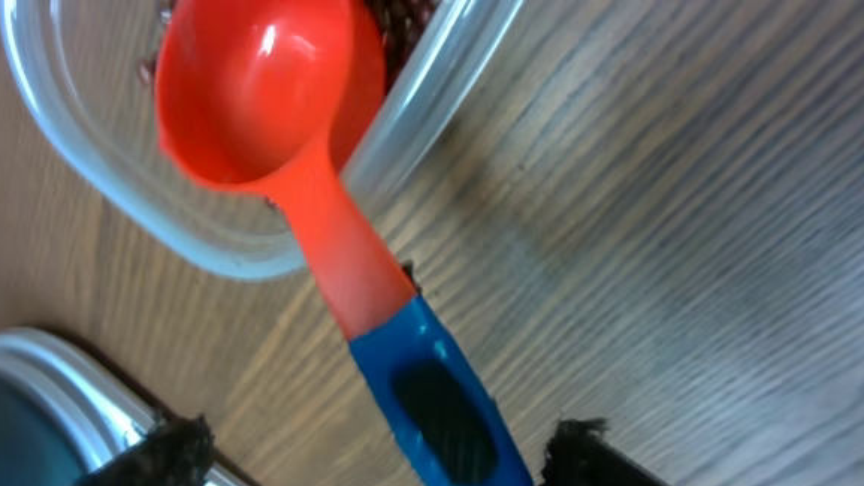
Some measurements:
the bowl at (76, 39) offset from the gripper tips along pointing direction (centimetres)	17.2
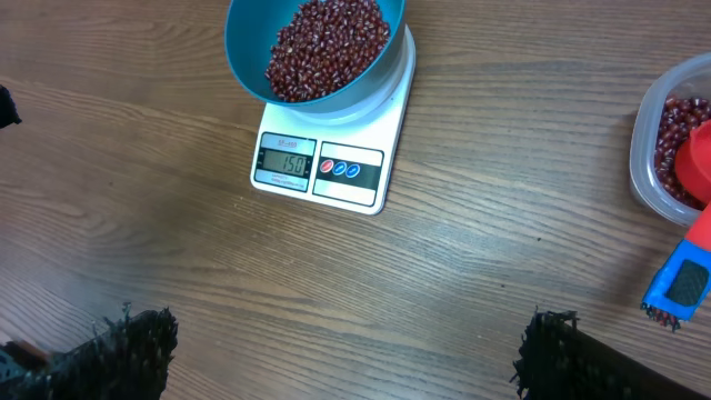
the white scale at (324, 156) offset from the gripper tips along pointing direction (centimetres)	28.2
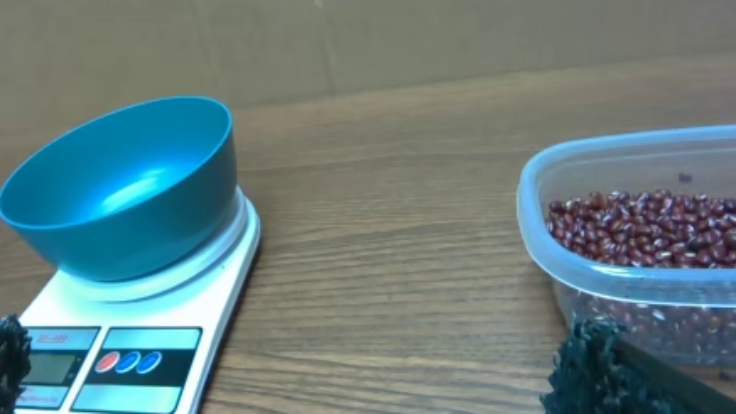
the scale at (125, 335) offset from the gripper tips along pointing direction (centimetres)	19.1
